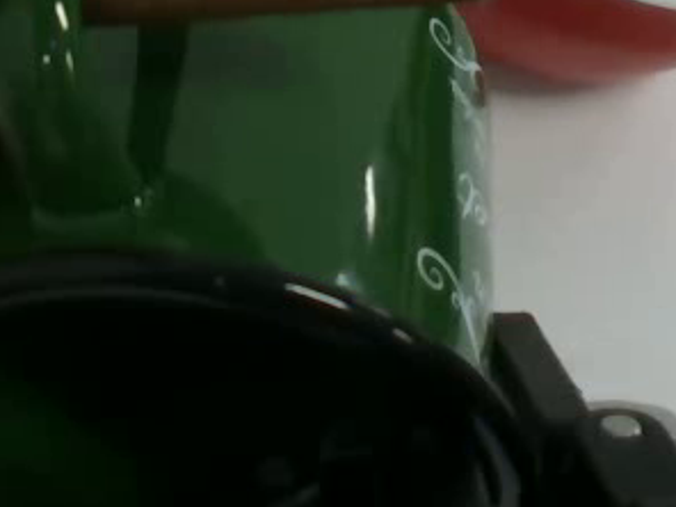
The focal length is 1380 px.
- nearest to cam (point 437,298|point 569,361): Point 437,298
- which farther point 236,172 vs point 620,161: Point 620,161
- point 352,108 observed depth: 17.1 cm
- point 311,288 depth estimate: 14.5 cm
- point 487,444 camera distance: 16.0 cm
